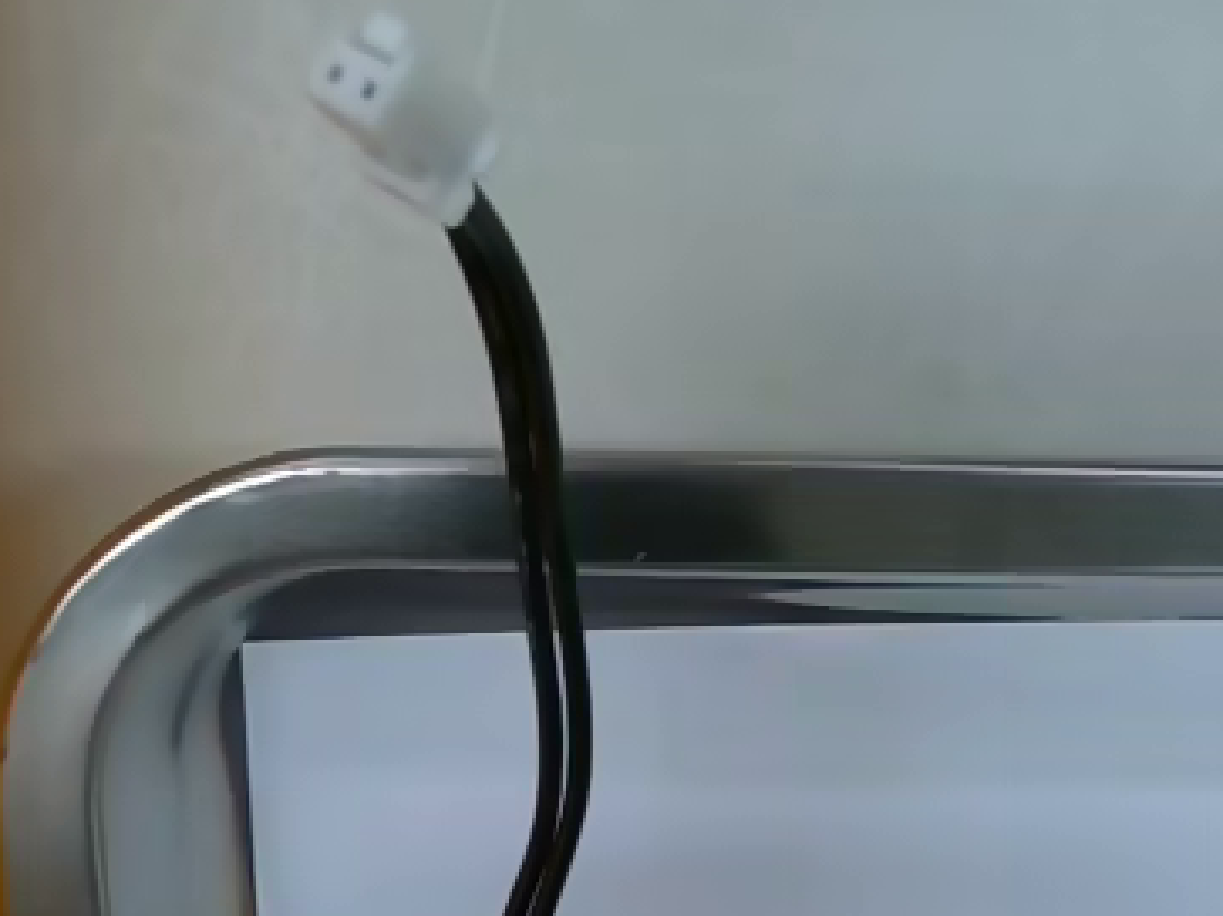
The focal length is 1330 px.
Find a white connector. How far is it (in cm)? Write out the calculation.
Position in the image: (412, 129)
Endpoints: (331, 45), (477, 185)
Span in the image = √((477 - 331)² + (185 - 45)²) = 202 px
Physical span ≈ 2.3 cm
Distance = focal length × physical span / span in the image = 1330 × 2.3 / 202 = 15.1 cm
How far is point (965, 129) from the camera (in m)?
0.15
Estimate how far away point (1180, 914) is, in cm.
17.8
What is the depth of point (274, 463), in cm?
13.3
